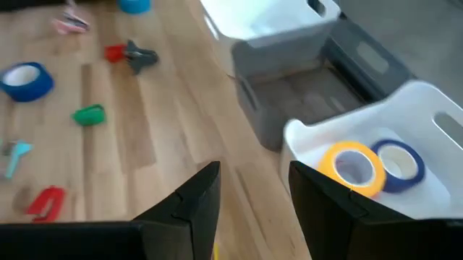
In the picture, if the blue tape roll @ (x=27, y=83) slid a little to the right, would the sideways gap between the blue tape roll @ (x=27, y=83) and the yellow tape roll @ (x=351, y=165) widen?
Answer:
no
If the image were rotated 180 degrees, which side of the blue tape roll @ (x=27, y=83) would the yellow tape roll @ (x=351, y=165) be on, left or right?
Answer:
left
